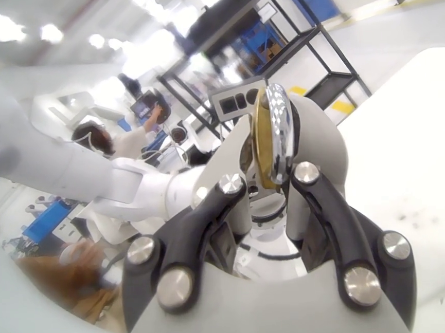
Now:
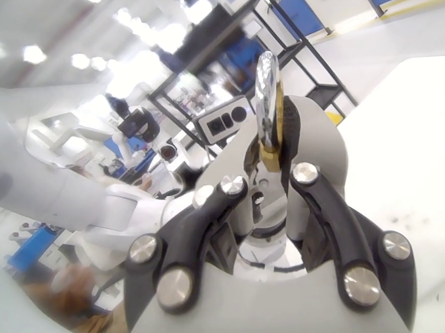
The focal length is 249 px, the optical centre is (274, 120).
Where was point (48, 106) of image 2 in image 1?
[64, 84]
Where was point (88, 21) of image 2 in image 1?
[103, 1]
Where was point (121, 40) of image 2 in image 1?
[135, 20]
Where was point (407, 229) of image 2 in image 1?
[415, 227]
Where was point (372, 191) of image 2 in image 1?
[380, 186]
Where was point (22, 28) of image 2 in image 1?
[40, 6]
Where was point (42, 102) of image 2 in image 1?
[59, 80]
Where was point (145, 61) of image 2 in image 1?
[159, 43]
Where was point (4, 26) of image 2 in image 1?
[22, 4]
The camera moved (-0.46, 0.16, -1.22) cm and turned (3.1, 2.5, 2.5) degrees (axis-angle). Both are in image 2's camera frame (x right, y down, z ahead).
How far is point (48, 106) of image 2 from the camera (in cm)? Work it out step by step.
Same point in image 1: (64, 84)
Lens distortion: too large to triangulate
Depth by eye ~ 409.9 cm
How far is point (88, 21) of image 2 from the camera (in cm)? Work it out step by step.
Same point in image 1: (103, 1)
Lens distortion: too large to triangulate
Depth by eye ~ 399.5 cm
